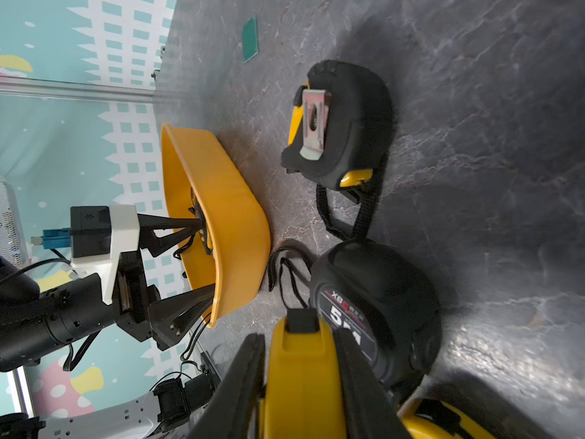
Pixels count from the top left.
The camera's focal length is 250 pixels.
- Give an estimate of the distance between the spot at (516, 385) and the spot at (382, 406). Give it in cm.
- approximately 8.8 centimetres
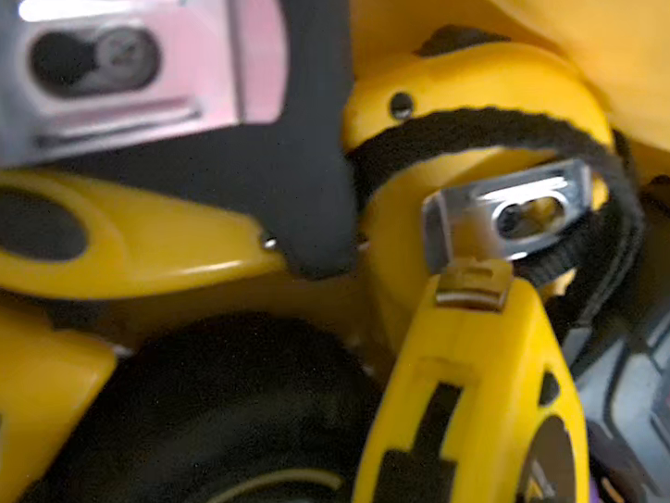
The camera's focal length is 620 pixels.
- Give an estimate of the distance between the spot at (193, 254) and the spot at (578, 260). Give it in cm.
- approximately 7.4 centimetres
